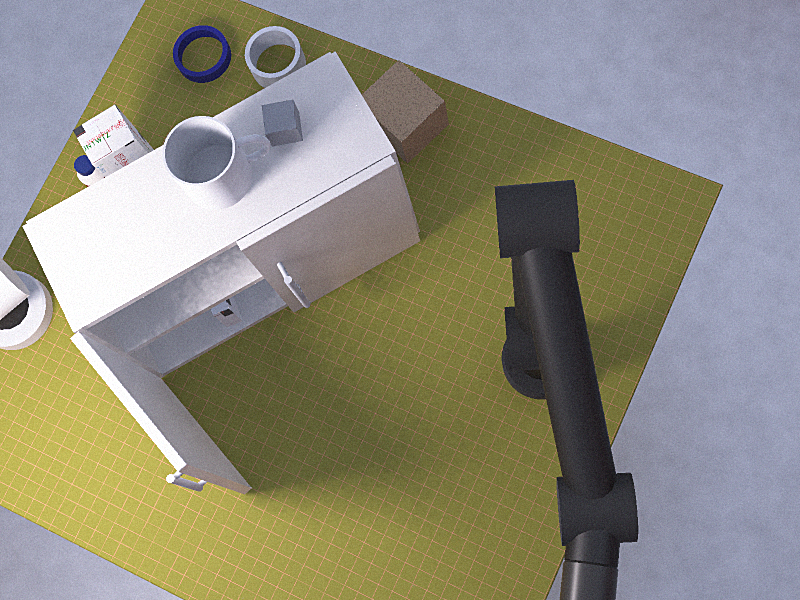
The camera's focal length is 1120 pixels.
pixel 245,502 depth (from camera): 1.68 m.
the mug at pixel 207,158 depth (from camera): 1.46 m.
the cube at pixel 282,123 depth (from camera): 1.42 m.
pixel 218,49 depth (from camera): 1.88 m.
